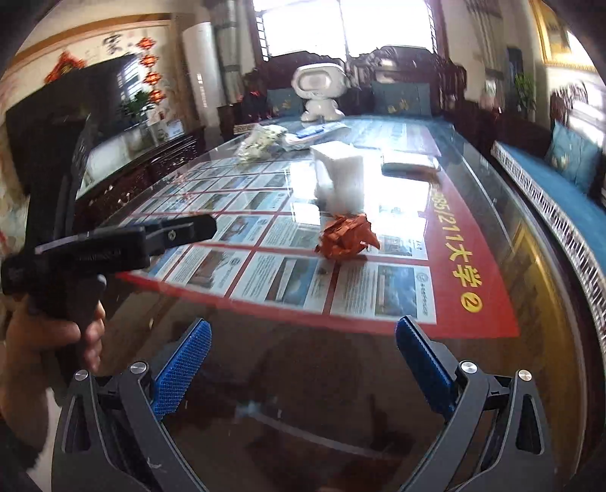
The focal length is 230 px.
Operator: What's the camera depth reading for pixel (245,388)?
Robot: about 6.1 inches
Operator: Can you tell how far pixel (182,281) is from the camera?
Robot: about 10.0 inches
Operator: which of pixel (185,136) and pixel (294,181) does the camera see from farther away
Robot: pixel (185,136)
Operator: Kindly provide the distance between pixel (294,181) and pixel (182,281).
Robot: about 10.8 inches
